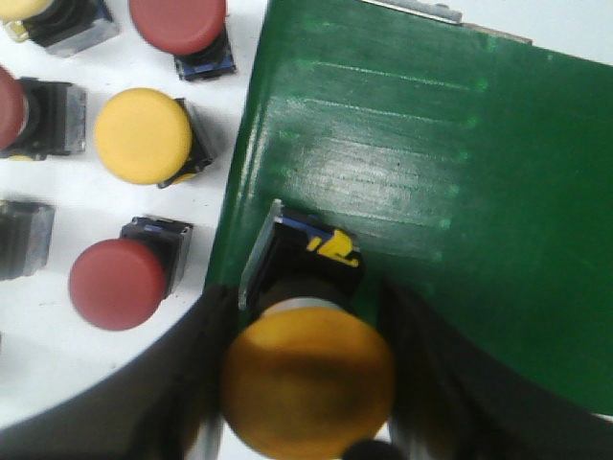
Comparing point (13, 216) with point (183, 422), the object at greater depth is point (13, 216).
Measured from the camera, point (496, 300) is 20.8 cm away.
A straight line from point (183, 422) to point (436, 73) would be 16.7 cm long.
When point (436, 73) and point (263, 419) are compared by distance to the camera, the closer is point (263, 419).
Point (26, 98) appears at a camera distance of 19.3 cm.
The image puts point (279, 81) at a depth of 19.4 cm.
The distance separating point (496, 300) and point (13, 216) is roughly 22.8 cm.
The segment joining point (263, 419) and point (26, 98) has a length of 16.7 cm.
